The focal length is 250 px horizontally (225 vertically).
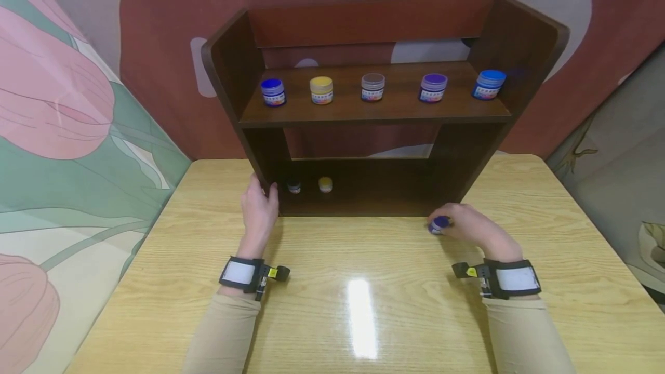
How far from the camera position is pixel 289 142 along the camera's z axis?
64.0cm

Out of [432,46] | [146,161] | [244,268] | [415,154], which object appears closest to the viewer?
[244,268]

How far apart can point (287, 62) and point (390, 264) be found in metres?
0.490

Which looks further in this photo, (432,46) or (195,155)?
(195,155)

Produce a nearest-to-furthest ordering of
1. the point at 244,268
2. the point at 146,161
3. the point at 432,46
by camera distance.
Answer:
the point at 244,268 → the point at 432,46 → the point at 146,161

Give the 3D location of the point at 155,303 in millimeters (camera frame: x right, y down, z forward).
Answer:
(-339, 250, 477)

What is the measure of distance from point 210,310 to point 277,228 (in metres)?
0.229

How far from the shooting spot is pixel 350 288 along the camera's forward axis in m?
0.465

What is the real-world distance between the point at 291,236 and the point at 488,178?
521 mm

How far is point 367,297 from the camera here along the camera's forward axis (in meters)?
0.453

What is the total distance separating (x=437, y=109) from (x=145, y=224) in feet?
2.238

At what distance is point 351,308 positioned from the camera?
17.39 inches

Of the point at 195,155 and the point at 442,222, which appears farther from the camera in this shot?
the point at 195,155

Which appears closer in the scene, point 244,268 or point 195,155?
point 244,268

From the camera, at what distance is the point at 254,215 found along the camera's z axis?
1.438ft

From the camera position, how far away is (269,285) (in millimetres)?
484

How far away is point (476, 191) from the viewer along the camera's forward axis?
0.605 m

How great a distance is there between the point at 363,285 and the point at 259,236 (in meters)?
0.222

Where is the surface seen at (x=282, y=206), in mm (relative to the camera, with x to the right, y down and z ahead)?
(-117, 53, 598)

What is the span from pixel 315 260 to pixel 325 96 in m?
0.347

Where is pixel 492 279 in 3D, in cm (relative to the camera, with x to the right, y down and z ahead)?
(24.6, 15.5, 37.1)

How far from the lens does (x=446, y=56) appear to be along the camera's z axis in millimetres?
463

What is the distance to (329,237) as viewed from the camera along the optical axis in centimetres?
54.2
